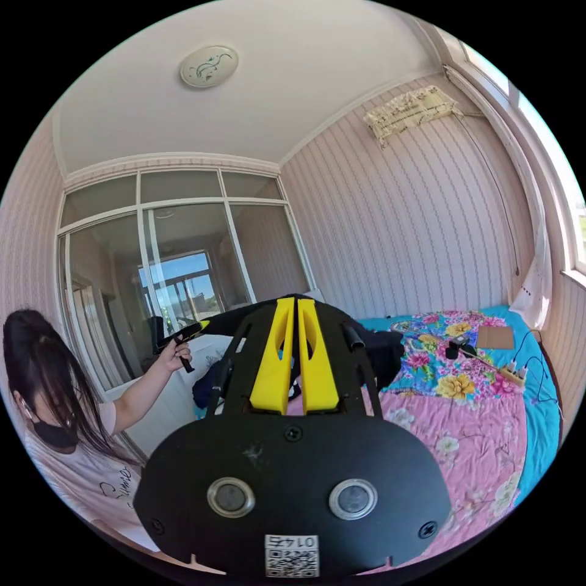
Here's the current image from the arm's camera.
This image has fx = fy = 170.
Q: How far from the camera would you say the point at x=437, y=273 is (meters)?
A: About 1.60 m.
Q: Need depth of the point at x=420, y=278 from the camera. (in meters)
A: About 1.78 m.
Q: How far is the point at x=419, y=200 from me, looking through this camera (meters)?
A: About 1.49 m.
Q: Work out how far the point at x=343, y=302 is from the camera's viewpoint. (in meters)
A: About 2.74 m.
